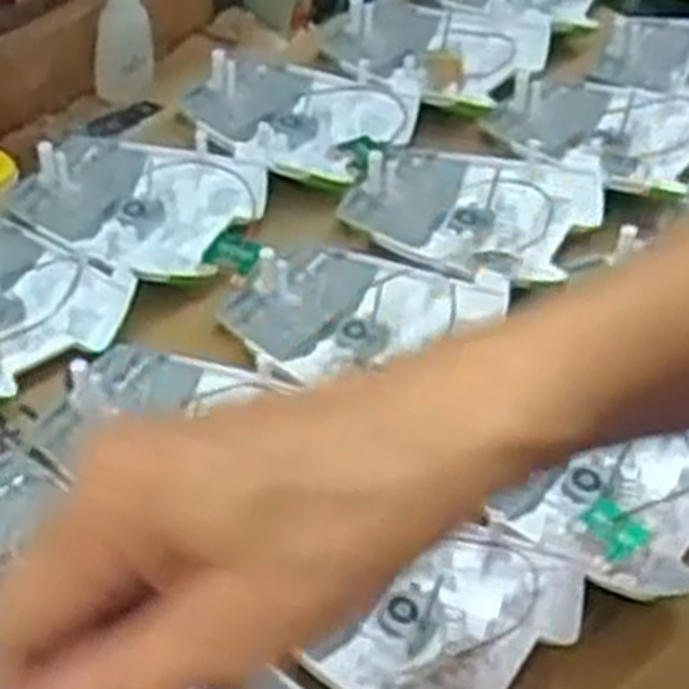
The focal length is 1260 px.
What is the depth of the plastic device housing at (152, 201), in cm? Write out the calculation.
Opposite edges: (29, 178), (254, 222)
Physical size: about 10.9 cm
Apparent size = sqrt((254 - 29)^2 + (222 - 178)^2) = 229 px
Depth = focal length * physical size / apparent size = 1260 * 10.9 / 229 = 60.0 cm
